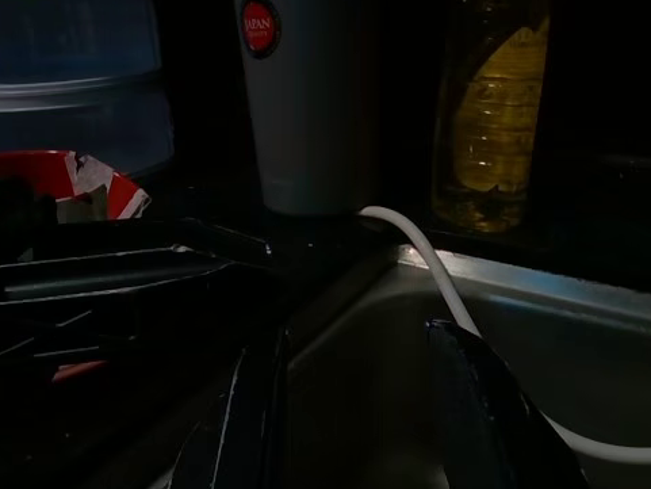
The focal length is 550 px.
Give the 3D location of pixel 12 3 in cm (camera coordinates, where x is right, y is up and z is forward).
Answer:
(-27.9, 21.5, 48.6)

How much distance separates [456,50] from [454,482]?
0.392 m

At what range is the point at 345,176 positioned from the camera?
0.455 metres

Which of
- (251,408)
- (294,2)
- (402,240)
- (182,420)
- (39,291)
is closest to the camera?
(251,408)

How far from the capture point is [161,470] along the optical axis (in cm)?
26.3

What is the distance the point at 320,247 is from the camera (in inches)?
16.69

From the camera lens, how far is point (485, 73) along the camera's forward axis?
41.5 cm

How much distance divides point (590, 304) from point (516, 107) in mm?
152

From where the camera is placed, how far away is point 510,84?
40.6 centimetres

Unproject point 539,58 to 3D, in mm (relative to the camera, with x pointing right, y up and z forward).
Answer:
(150, 130, 388)

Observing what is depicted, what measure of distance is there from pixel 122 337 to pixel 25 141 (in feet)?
1.600

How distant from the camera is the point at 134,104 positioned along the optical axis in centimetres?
56.8

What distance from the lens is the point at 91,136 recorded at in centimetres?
54.5

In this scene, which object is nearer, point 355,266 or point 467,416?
point 467,416

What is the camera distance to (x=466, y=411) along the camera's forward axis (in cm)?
8.4

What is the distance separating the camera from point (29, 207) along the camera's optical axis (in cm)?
14.4

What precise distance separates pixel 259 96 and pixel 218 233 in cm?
31.1

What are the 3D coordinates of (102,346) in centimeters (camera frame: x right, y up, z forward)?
(-4.9, -2.2, 11.9)

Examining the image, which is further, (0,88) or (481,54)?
(0,88)

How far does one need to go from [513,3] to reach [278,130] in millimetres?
193

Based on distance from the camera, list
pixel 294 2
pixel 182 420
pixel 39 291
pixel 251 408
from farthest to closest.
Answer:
pixel 294 2 > pixel 182 420 > pixel 39 291 > pixel 251 408

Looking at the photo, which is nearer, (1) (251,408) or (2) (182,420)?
(1) (251,408)

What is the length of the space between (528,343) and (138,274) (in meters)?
0.352
